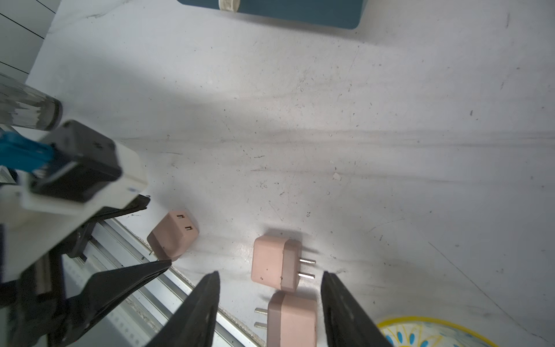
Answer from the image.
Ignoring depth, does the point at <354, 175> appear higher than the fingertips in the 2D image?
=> Yes.
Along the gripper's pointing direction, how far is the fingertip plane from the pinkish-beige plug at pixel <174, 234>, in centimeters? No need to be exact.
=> Approximately 11 cm.
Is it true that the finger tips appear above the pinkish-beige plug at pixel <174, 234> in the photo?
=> No.
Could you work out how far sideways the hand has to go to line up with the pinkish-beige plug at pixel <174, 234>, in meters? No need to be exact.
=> 0.11 m to the left or so.
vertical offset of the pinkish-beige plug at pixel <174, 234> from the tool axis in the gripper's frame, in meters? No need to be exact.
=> The gripper should go 0.07 m down.
